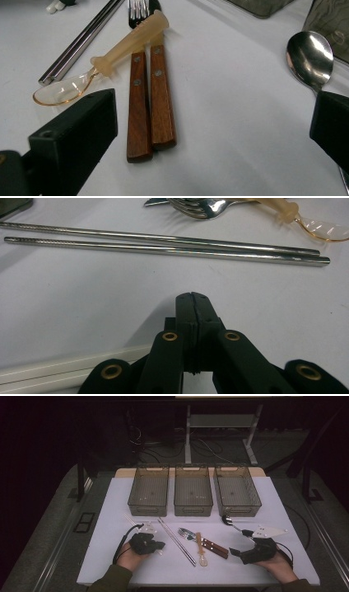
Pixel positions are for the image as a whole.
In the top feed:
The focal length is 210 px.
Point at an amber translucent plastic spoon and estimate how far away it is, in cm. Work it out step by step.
Position in the image: (108, 60)
Opposite edges: (42, 104), (167, 20)
Size in pixels = sqrt((167 - 42)**2 + (104 - 20)**2) = 151 px
True size ~ 12.5 cm
Depth = focal length * true size / size in pixels = 210 * 12.5 / 151 = 17.4 cm
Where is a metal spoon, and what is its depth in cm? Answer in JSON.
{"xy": [310, 56], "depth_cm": 16.7}
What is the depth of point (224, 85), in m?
0.170
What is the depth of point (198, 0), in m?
0.253
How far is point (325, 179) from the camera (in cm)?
12.1
